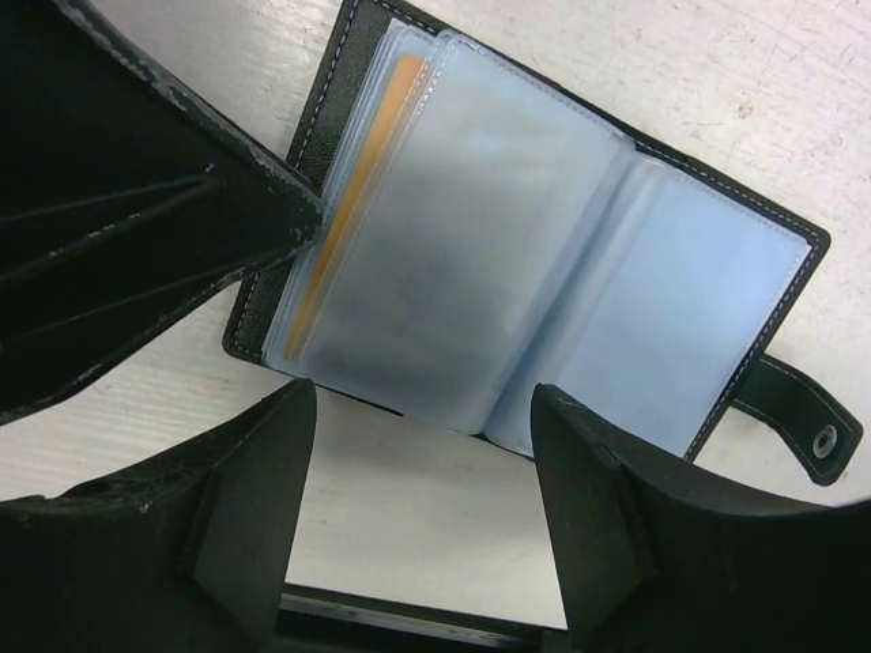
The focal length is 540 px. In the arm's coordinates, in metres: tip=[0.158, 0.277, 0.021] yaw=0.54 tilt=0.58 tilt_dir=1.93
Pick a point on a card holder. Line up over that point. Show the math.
Card holder: at (321, 357)
Where the gripper would land: (419, 382)
Offset right in the picture ≈ -0.028 m
Offset up in the picture ≈ 0.008 m
Picture right, in the arm's axes = (cos(yaw), sin(yaw)) = (cos(0.54), sin(0.54)) = (0.858, 0.514)
Picture up, in the arm's axes = (-sin(yaw), cos(yaw)) = (-0.514, 0.858)
Move = offset right · picture right + offset up · picture up = -0.028 · (0.858, 0.514) + 0.008 · (-0.514, 0.858) = (-0.028, -0.008) m
Target = tip + move = (0.158, 0.277) + (-0.028, -0.008) = (0.130, 0.269) m
Length of the move = √((-0.028)² + (-0.008)²) = 0.029 m
Lined up before the move (within 0.02 m)? 0.029 ≥ 0.02, so no
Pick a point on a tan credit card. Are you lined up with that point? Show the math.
Tan credit card: at (406, 68)
Where the gripper would land: (419, 382)
Offset right in the picture ≈ -0.003 m
Offset up in the picture ≈ 0.084 m
Picture right, in the arm's axes = (cos(yaw), sin(yaw)) = (cos(0.54), sin(0.54)) = (0.858, 0.514)
Picture up, in the arm's axes = (-sin(yaw), cos(yaw)) = (-0.514, 0.858)
Move = offset right · picture right + offset up · picture up = -0.003 · (0.858, 0.514) + 0.084 · (-0.514, 0.858) = (-0.046, 0.071) m
Target = tip + move = (0.158, 0.277) + (-0.046, 0.071) = (0.112, 0.348) m
Length of the move = √((-0.046)² + 0.071²) = 0.085 m
Lined up (within 0.02 m)? 0.085 ≥ 0.02, so no
